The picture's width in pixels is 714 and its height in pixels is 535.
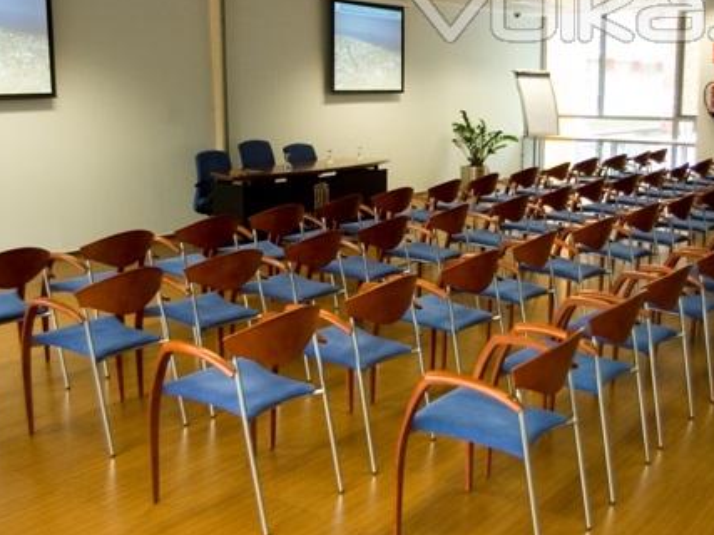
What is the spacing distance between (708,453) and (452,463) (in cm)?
124

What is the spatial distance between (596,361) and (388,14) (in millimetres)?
9894

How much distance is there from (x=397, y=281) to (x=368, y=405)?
1077mm

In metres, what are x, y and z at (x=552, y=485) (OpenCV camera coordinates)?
(0.87, 0.96, 3.96)

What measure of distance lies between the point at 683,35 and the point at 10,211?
11274mm

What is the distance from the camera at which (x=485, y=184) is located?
9.46m

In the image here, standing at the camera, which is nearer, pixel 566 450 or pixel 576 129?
pixel 566 450

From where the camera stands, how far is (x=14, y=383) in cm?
530

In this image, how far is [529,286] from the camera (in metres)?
5.54

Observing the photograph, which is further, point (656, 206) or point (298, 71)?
point (298, 71)

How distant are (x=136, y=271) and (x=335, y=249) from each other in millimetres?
1652

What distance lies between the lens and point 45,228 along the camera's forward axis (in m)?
9.10

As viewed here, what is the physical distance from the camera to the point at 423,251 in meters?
6.52

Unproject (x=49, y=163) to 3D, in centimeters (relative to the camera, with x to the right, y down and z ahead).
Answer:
(-310, -105, 904)

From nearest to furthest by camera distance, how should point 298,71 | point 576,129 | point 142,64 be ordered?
1. point 142,64
2. point 298,71
3. point 576,129

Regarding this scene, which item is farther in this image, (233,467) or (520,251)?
(520,251)

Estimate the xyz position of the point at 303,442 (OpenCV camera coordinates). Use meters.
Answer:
(-0.26, 0.86, 4.44)

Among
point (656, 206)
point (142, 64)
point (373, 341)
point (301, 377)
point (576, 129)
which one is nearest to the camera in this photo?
point (373, 341)

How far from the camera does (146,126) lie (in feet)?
32.6

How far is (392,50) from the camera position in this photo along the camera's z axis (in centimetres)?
1296

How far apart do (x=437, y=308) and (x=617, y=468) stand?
1290mm

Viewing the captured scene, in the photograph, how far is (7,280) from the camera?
4.87 metres

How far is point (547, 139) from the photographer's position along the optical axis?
1629 centimetres
